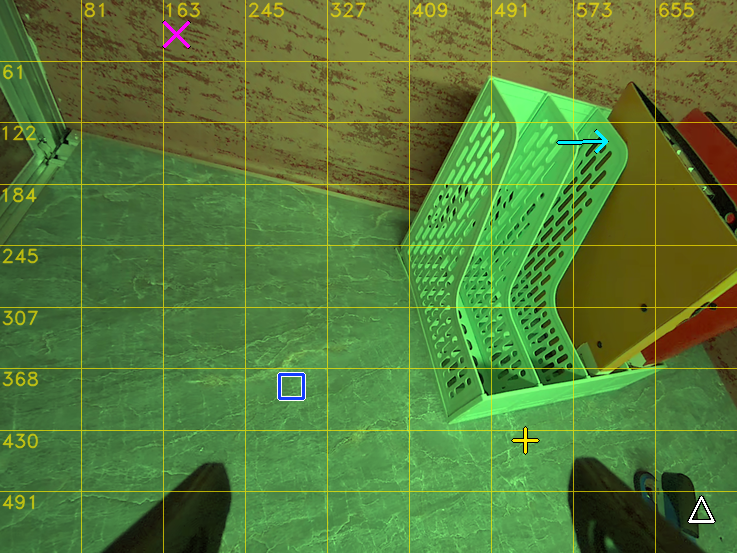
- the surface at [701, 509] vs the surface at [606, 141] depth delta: 75 millimeters
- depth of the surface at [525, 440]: 456 millimeters
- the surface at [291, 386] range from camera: 416 millimeters
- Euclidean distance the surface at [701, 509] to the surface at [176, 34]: 911 millimeters
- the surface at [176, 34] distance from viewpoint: 446 millimeters
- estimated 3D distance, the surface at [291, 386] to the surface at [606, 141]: 451 millimeters
